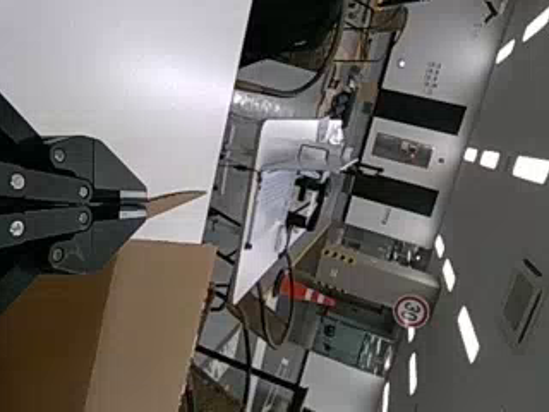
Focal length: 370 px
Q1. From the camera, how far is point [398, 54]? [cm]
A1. It's 920.8cm away.

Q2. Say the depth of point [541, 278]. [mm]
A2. It's roughly 3437mm from the lens.

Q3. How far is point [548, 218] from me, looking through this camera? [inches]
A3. About 145.3in.

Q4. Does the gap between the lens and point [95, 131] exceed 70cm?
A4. No.

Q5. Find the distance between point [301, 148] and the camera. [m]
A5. I'd estimate 1.422m.

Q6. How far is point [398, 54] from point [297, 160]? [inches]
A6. About 360.5in, straight-line.

